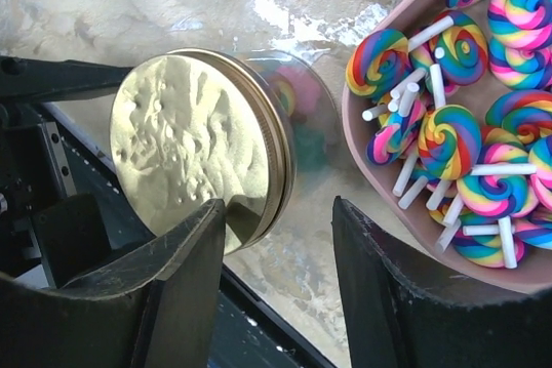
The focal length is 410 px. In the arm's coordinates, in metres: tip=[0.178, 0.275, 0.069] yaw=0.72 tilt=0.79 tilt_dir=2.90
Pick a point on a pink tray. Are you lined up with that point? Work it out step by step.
Pink tray: at (545, 268)
Spot straight below the gripper: (277, 204)
Gap right in the image ≈ 0.087 m
Gap up in the image ≈ -0.013 m
Image right, in the arm's axes = (cos(yaw), sin(yaw)) = (cos(0.72), sin(0.72)) = (0.752, 0.659)
Image up, in the arm's axes = (-sin(yaw), cos(yaw)) = (-0.659, 0.752)
Move = gap right × image right + gap up × image up = 0.087 × (0.752, 0.659) + (-0.013) × (-0.659, 0.752) = (0.074, 0.048) m
Target = tip + move = (0.178, 0.275) + (0.074, 0.048) = (0.252, 0.323) m
Length of the move = √(0.074² + 0.048²) = 0.088 m
Lined up (within 0.02 m)? 0.088 ≥ 0.02, so no
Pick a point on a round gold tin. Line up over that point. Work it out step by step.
Round gold tin: at (201, 129)
Spot straight below the gripper: (277, 204)
Gap right in the image ≈ -0.026 m
Gap up in the image ≈ 0.027 m
Image right, in the arm's axes = (cos(yaw), sin(yaw)) = (cos(0.72), sin(0.72)) = (0.752, 0.659)
Image up, in the arm's axes = (-sin(yaw), cos(yaw)) = (-0.659, 0.752)
Move = gap right × image right + gap up × image up = -0.026 × (0.752, 0.659) + 0.027 × (-0.659, 0.752) = (-0.037, 0.003) m
Target = tip + move = (0.178, 0.275) + (-0.037, 0.003) = (0.141, 0.278) m
Length of the move = √((-0.037)² + 0.003²) = 0.037 m
Already lined up (within 0.02 m)? 0.037 ≥ 0.02, so no
